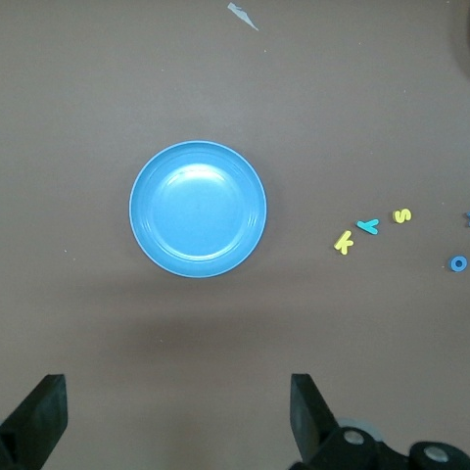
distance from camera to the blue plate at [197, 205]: 22.3 inches
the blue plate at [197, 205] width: 7.8 inches
